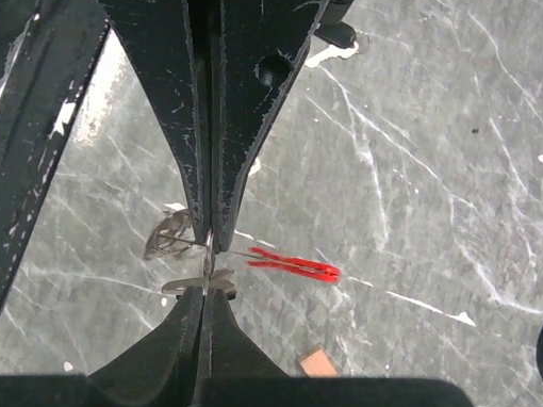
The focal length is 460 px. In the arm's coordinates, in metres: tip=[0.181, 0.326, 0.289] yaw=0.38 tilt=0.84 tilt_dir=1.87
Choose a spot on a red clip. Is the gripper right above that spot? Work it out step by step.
Red clip: pixel (318, 271)
Where the gripper would land: (190, 248)
Error right in the picture ~ 0.123 m
Error up in the picture ~ -0.021 m
Picture right, in the arm's axes = (cos(yaw), sin(yaw)) = (cos(0.38), sin(0.38)) = (0.929, 0.371)
Picture up, in the arm's axes = (-sin(yaw), cos(yaw)) = (-0.371, 0.929)
Move = error right * picture right + error up * picture up = 0.123 * (0.929, 0.371) + (-0.021) * (-0.371, 0.929) = (0.122, 0.026) m
New position = tip + move = (0.181, 0.326) + (0.122, 0.026) = (0.303, 0.352) m
Distance to move = sqrt(0.122**2 + 0.026**2) = 0.125 m
Lined up (within 0.02 m)? 0.125 >= 0.02, so no
